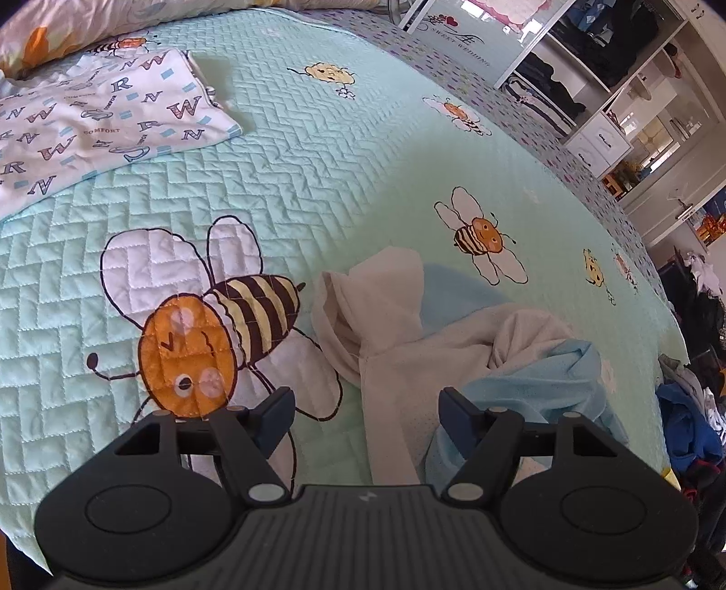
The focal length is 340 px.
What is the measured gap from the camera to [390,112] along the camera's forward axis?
0.457m

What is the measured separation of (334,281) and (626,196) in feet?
13.111

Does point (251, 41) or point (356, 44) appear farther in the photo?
point (356, 44)

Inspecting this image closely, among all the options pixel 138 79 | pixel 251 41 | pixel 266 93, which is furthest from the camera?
pixel 251 41

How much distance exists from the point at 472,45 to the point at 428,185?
7.105 feet

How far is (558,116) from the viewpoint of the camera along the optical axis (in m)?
1.899

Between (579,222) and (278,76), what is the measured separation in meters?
0.673

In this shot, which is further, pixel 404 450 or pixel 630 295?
pixel 630 295

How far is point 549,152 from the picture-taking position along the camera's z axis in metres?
0.954

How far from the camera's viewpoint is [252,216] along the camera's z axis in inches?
9.22

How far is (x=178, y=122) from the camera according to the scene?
24.6 cm

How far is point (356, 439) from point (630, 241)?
139.3 cm

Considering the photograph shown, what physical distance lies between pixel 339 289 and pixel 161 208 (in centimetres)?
13.9

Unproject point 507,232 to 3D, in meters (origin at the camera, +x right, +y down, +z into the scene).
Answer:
(0.187, -0.110, 0.417)

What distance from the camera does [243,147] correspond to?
271mm

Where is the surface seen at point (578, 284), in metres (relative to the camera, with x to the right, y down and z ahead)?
(0.332, -0.048, 0.460)

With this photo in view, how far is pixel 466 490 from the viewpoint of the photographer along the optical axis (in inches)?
2.40

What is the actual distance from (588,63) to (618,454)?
8.989ft

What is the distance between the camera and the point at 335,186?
30.1cm

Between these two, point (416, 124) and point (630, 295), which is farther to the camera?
point (630, 295)

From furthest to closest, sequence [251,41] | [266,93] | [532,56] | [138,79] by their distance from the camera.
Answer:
[532,56], [251,41], [266,93], [138,79]

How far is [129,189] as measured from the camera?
19.1 cm

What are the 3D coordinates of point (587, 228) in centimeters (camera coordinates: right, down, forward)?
(52.8, -20.7, 67.0)
